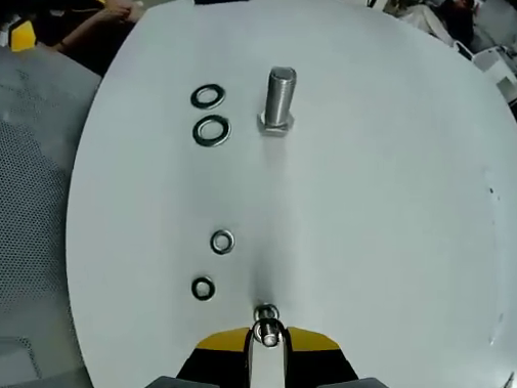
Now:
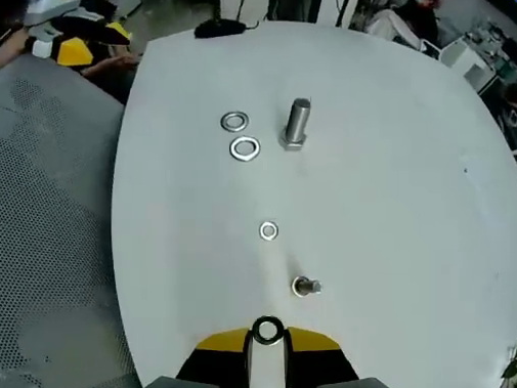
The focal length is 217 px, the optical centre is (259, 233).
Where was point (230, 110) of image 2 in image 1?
[207, 83]
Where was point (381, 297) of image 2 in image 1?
[358, 338]
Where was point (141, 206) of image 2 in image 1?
[94, 195]
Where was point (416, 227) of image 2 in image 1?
[420, 254]
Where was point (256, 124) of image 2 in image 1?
[233, 101]
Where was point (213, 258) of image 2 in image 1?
[156, 266]
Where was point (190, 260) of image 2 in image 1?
[133, 264]
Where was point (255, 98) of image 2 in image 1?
[240, 70]
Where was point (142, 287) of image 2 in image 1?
[89, 285]
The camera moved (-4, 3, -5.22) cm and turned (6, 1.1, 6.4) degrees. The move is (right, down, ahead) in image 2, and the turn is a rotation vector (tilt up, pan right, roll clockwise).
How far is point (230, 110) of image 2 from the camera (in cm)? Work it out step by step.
Match in image 1: (207, 83)
Lens distortion: too large to triangulate
Depth: about 26.0 cm
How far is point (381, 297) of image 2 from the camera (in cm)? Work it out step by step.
Match in image 1: (358, 338)
Lens distortion: too large to triangulate
Depth: about 21.2 cm
